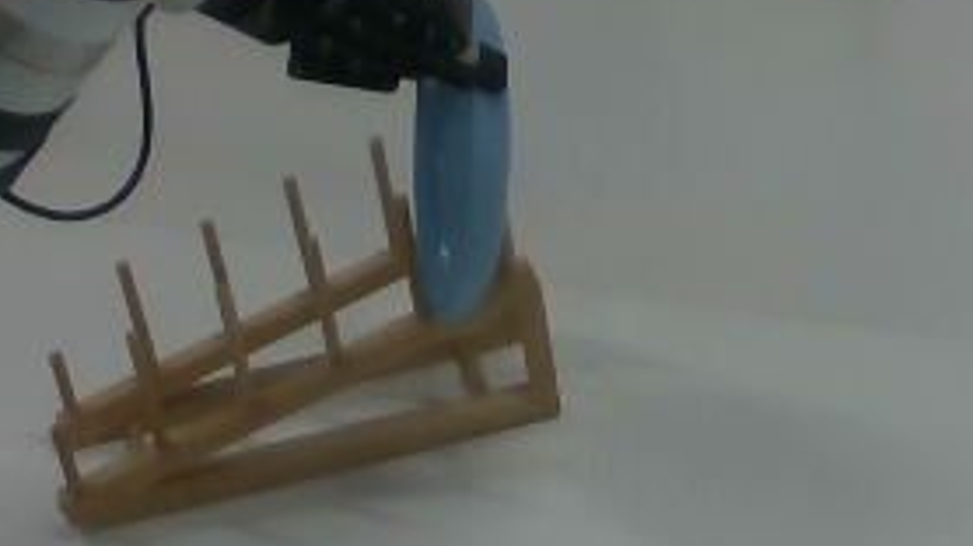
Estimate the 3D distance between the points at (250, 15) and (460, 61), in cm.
12.7
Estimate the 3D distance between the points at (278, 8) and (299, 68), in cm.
9.4
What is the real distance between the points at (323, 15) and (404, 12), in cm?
4.1
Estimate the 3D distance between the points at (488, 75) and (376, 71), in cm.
5.9
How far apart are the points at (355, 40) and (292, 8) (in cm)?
6.3
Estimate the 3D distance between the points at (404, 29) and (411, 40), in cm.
0.6
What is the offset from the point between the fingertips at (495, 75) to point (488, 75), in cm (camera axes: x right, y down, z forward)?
-0.3, 0.3, -1.7
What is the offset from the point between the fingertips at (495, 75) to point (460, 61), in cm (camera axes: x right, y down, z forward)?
-1.7, -0.3, -2.9
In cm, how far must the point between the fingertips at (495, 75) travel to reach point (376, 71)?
6.5
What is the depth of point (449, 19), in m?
1.066
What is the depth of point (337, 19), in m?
1.074
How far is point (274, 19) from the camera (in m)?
1.031
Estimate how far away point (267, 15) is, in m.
1.028
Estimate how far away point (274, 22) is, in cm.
103.3
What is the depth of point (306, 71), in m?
1.122
